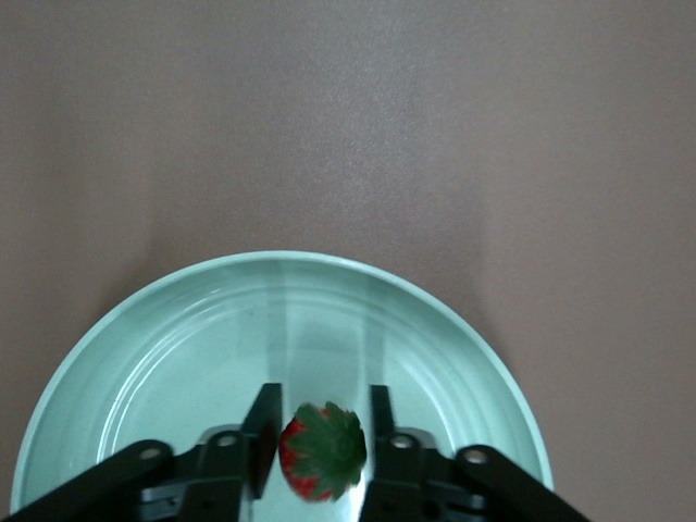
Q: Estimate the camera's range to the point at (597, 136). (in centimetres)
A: 17.7 cm
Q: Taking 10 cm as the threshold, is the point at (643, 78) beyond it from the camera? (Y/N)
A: Y
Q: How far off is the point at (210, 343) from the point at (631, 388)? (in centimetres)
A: 17.8 cm
